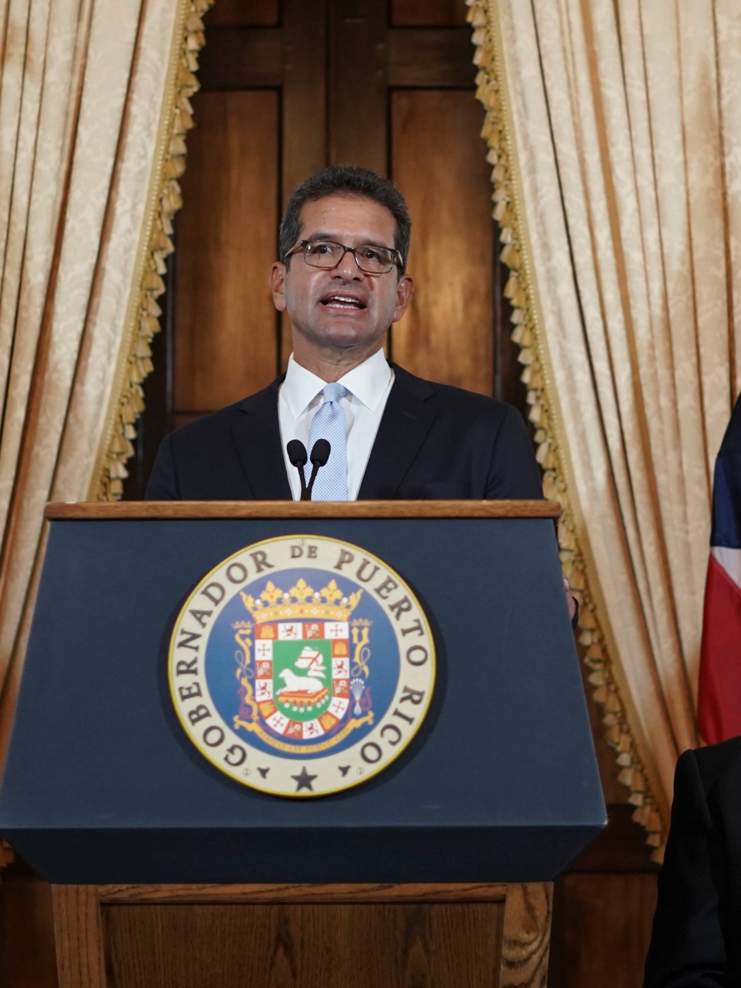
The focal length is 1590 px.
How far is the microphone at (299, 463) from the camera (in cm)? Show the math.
Opposite edges: (288, 441), (307, 496)
Real size across the line of sight: about 8.3 cm
Size in pixels = sqrt((307 - 288)^2 + (496 - 441)^2) = 58 px
Depth = focal length * real size / size in pixels = 1590 * 8.3 / 58 = 227.5 cm
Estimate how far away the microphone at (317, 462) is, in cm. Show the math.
Opposite edges: (301, 441), (301, 500)
Real size across the line of sight: about 8.3 cm
Size in pixels = 500 - 441 = 59 px
Depth = focal length * real size / size in pixels = 1590 * 8.3 / 59 = 223.7 cm
